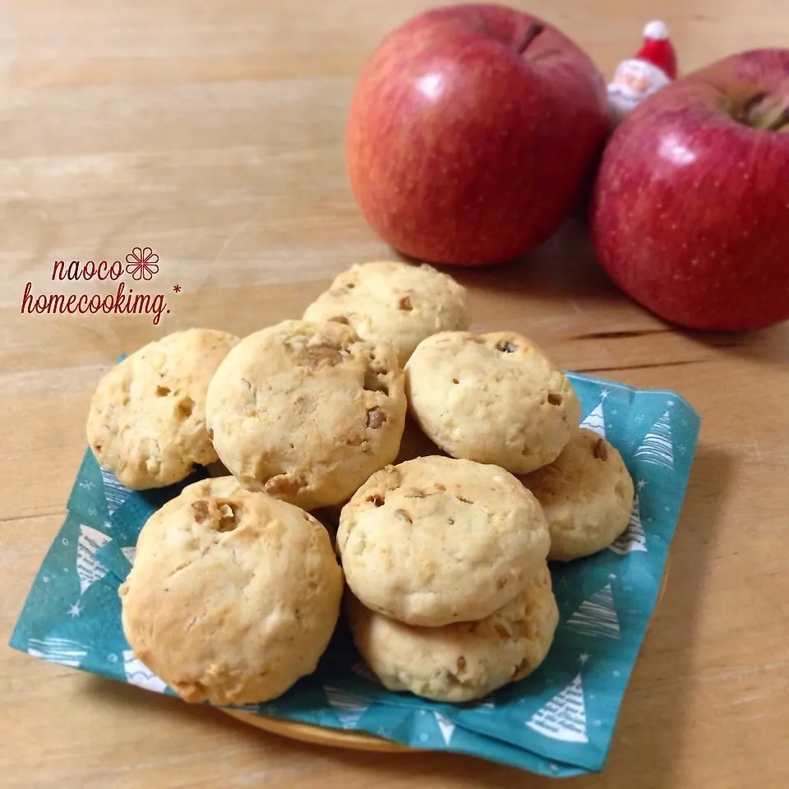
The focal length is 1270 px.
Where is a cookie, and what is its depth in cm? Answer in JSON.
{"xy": [230, 593], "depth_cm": 30.4}
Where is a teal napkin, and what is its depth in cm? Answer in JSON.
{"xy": [341, 679], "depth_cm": 31.6}
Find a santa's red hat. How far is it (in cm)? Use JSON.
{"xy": [658, 48], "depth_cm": 51.9}
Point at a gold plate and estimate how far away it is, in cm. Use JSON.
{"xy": [347, 735], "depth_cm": 30.8}
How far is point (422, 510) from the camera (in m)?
0.309
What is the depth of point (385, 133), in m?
0.462
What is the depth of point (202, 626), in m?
0.301
